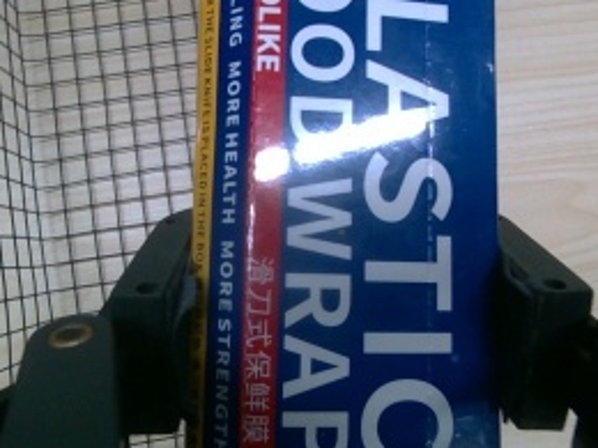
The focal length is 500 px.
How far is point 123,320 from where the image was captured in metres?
0.071

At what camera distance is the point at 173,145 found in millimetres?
251

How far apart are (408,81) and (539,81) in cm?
21.7

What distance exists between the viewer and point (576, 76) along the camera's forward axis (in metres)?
0.267

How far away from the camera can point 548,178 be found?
0.862ft

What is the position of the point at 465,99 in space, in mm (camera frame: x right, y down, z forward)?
(28, -21, 86)

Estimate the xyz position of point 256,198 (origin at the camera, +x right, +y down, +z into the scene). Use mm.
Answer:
(-7, -4, 80)

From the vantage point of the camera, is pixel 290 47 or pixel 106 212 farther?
pixel 106 212

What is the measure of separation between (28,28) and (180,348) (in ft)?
0.801

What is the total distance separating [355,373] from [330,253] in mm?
19

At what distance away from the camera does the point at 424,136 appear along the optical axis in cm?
8.4

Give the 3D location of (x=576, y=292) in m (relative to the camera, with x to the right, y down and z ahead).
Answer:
(0.040, 0.010, 0.073)

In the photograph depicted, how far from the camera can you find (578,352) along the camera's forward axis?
0.244 feet

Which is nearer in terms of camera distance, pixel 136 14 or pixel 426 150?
pixel 426 150

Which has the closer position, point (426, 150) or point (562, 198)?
point (426, 150)

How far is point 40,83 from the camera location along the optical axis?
9.78 inches

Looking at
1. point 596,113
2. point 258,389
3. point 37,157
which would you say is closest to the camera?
point 258,389

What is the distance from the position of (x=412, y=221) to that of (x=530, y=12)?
0.241m

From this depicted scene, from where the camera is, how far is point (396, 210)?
0.270 ft

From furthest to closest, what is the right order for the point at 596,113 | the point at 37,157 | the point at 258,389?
1. the point at 596,113
2. the point at 37,157
3. the point at 258,389

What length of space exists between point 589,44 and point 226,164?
0.872 ft

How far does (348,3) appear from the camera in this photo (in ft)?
0.278

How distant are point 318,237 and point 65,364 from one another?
1.59 inches
